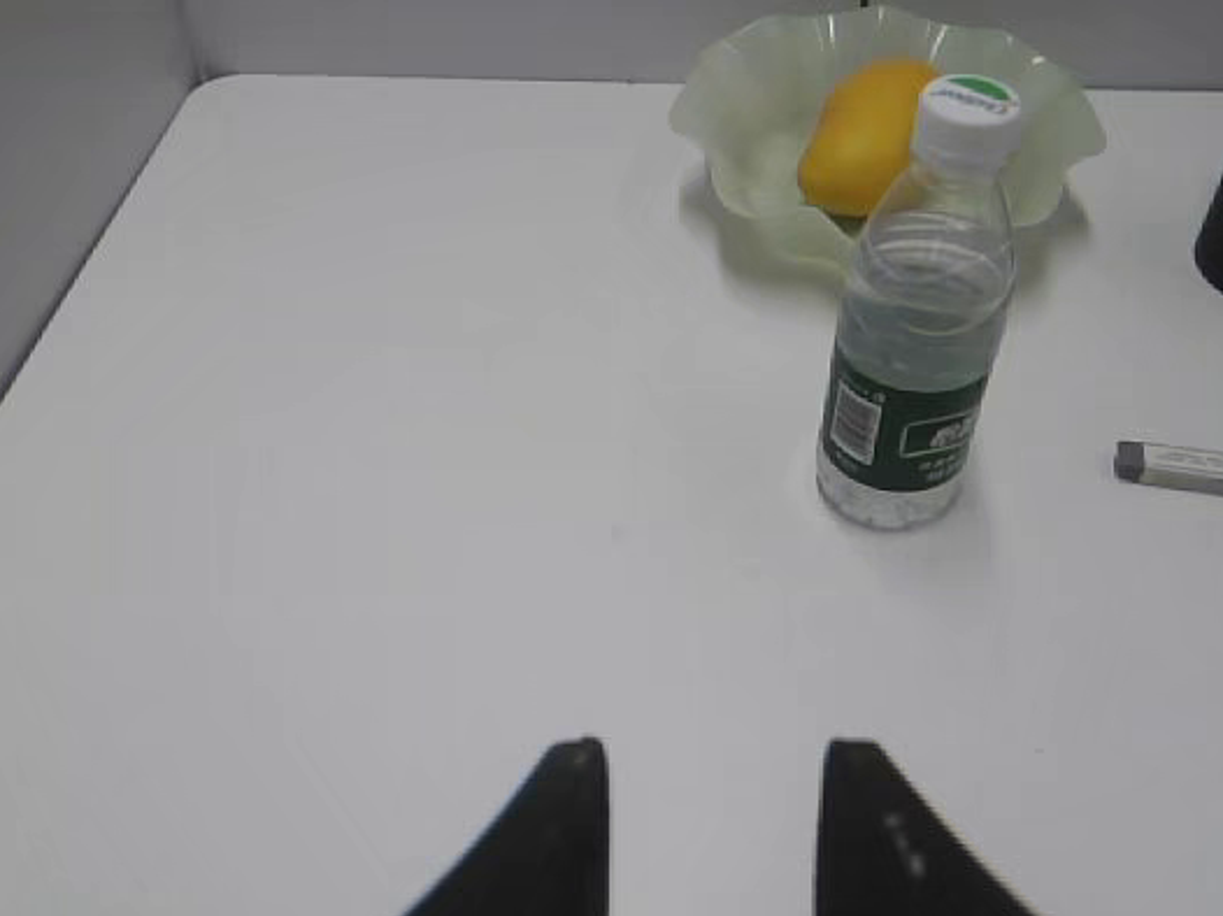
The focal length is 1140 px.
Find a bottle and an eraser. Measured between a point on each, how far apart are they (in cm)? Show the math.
Bottle: at (926, 296), depth ≈ 37.8 cm
Eraser: at (1142, 463), depth ≈ 47.0 cm
Gap across the image ≈ 11.9 cm
Depth gap = 47.0 - 37.8 = 9.2 cm
Total distance = √(gap across the image² + depth gap²) = √(11.9² + 9.2²) = 15.0 cm
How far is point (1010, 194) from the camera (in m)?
0.581
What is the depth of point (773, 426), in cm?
49.6
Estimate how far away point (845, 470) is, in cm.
44.4
